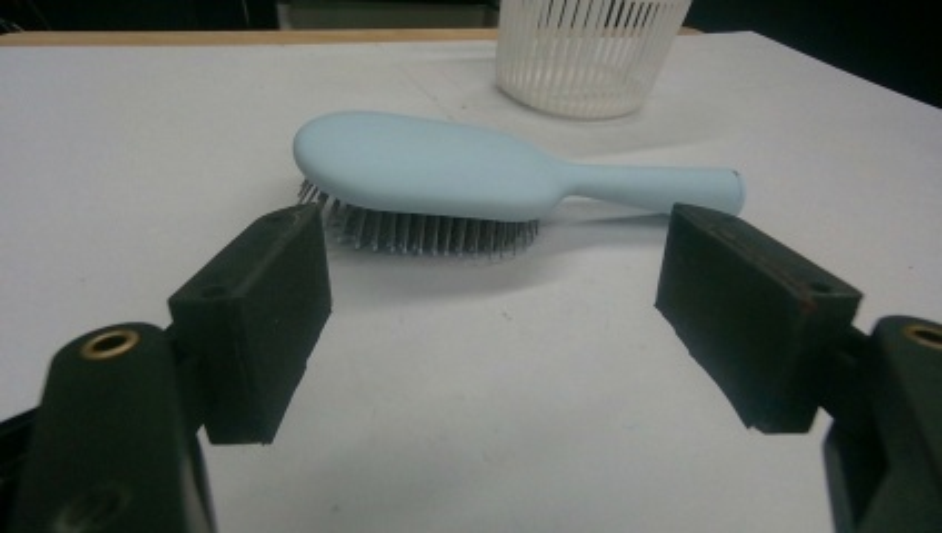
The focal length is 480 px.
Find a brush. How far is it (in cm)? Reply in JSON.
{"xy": [427, 185], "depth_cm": 19.0}
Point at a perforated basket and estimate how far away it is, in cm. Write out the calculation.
Location: (583, 49)
Edges: (496, 58), (663, 58)
Size in pixels = 663 - 496 = 167 px
Physical size: about 11.9 cm
Depth = focal length * physical size / size in pixels = 480 * 11.9 / 167 = 34.2 cm
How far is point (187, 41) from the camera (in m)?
0.411
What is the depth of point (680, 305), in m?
0.103
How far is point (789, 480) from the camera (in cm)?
15.9
